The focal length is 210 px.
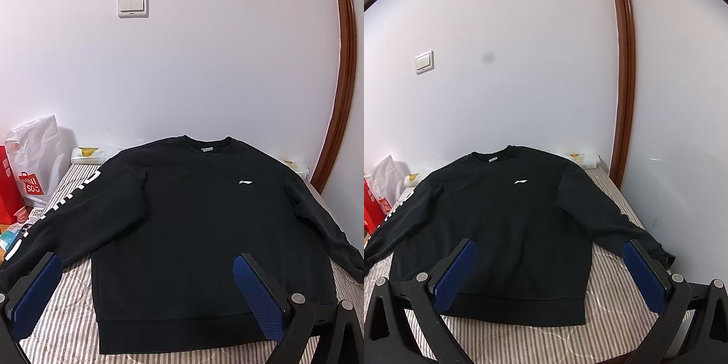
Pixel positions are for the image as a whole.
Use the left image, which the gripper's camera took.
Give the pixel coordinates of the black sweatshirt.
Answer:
[201, 230]

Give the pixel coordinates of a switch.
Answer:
(135, 5)

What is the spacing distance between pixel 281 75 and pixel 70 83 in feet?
2.22

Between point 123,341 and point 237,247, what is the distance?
279 mm

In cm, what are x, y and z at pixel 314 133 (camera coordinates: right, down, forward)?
(53.0, -19.2, 67.3)

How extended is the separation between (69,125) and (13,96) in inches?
10.02

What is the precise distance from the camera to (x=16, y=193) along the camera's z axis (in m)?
0.54

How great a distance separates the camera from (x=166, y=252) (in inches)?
14.26

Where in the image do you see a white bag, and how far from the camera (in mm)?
[37, 160], 510 mm

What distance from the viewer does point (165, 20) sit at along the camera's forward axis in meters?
0.46

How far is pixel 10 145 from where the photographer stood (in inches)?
17.48

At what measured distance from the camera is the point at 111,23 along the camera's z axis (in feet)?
1.46

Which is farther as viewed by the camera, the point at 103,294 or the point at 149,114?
the point at 149,114

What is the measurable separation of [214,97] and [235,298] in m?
0.54

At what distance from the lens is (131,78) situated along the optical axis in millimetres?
544

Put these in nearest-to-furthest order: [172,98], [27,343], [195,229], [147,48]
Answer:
[27,343]
[195,229]
[147,48]
[172,98]

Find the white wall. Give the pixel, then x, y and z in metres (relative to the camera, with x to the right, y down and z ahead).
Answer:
(184, 64), at (0.019, -0.347, 0.537)

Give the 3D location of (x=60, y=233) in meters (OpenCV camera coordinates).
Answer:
(-0.236, 0.101, 0.342)

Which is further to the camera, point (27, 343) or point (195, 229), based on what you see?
point (195, 229)

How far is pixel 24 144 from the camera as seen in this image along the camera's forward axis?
18.28 inches

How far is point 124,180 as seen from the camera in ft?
1.64
